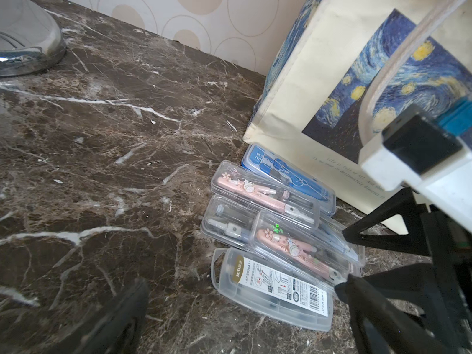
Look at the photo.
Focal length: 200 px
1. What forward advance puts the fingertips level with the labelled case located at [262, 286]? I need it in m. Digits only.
0.07
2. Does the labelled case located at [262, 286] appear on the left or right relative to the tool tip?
right
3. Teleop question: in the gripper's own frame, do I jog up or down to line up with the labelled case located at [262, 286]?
down
